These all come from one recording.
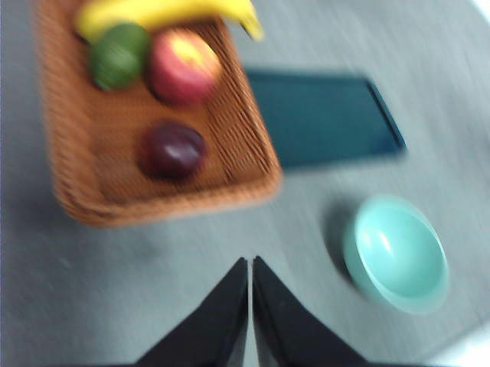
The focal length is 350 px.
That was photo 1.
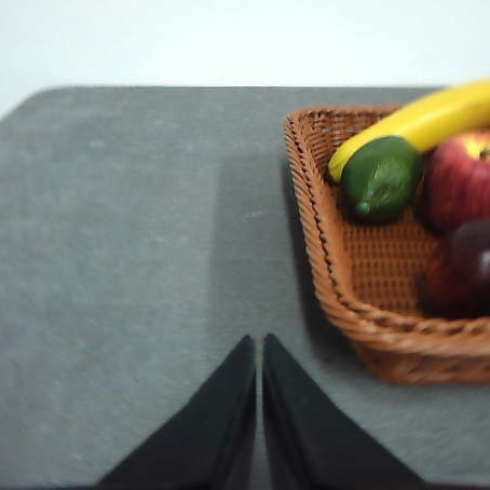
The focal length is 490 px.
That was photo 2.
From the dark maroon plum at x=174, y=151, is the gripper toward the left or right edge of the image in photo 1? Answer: right
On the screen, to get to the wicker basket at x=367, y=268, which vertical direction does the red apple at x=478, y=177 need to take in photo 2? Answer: down
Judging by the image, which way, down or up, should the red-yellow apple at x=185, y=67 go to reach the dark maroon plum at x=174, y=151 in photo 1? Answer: down
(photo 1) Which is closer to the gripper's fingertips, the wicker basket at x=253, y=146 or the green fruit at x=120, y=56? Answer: the wicker basket
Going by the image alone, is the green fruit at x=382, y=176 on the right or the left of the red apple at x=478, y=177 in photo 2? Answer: left
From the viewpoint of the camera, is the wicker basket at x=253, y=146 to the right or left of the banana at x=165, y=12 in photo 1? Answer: right
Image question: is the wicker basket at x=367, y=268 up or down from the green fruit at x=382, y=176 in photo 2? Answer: down
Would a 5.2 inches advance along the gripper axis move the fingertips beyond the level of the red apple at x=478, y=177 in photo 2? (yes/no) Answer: no
